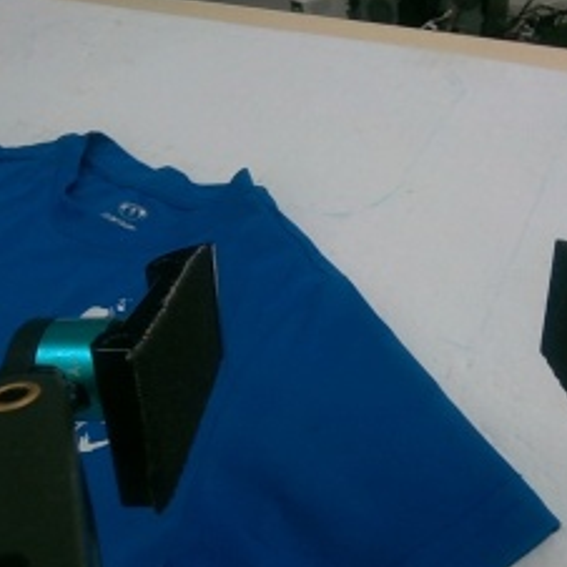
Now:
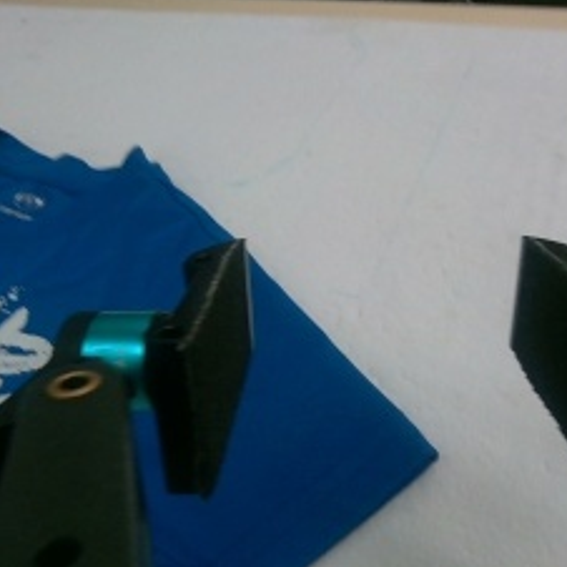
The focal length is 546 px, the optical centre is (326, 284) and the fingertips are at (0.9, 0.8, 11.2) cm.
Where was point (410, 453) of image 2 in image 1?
[530, 521]
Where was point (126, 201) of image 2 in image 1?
[233, 223]
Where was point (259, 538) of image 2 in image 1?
out of view
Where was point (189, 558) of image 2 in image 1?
out of view
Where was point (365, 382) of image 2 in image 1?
[482, 441]
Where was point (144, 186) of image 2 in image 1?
[252, 210]
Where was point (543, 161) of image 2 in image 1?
out of view
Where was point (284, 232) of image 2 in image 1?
[390, 271]
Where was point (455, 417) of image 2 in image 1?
out of view
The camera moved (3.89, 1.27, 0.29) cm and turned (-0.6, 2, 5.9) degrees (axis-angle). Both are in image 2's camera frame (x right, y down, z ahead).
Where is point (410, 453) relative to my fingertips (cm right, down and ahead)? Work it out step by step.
Same point in image 1: (530, 521)
Lens distortion: small
Corrected for the turn = (530, 521) rotated by (0.6, -2, -5.9) degrees = (530, 490)
Parallax in x = 530 − 410 = 120 px
Pixels from centre = 530 − 326 = 204 px
Depth = (focal length × move right − pixels from centre × move ahead) ÷ parallax = (546 × 3.89 − 204 × 0.29) ÷ 120 = (2123.94 − 59.16) ÷ 120 = 2064.78 ÷ 120 = 17.2 cm
Right of the camera = (x − centre x) × depth ÷ focal length = (410 − 326) × 17.2 ÷ 546 = 2.6 cm
Down from the camera = (y − centre y) × depth ÷ focal length = (453 − 284) × 17.2 ÷ 546 = 5.3 cm
Offset = (right, down, depth) − fingertips = (2.6, 5.3, 17.2) − (0.9, 0.8, 11.2) = (1.7, 4.5, 6.0) cm
Is that point where the fingertips would close? no
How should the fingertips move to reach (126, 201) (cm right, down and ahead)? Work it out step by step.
Same point in image 1: (233, 223)
Lens distortion: small
Corrected for the turn = (233, 223) rotated by (0.6, -2, -5.9) degrees = (207, 228)
Parallax in x = 207 − 126 = 81 px
Pixels from centre = 207 − 326 = -119 px
Depth = (focal length × move right − pixels from centre × move ahead) ÷ parallax = (546 × 3.89 − (-119) × 0.29) ÷ 81 = (2123.94 − (-34.51)) ÷ 81 = 2158.45 ÷ 81 = 26.6 cm
Right of the camera = (x − centre x) × depth ÷ focal length = (126 − 326) × 26.6 ÷ 546 = -9.7 cm
Down from the camera = (y − centre y) × depth ÷ focal length = (201 − 284) × 26.6 ÷ 546 = -4.0 cm
Offset = (right, down, depth) − fingertips = (-9.7, -4.0, 26.6) − (0.9, 0.8, 11.2) = (-10.6, -4.8, 15.4) cm
Is that point where the fingertips would close? no
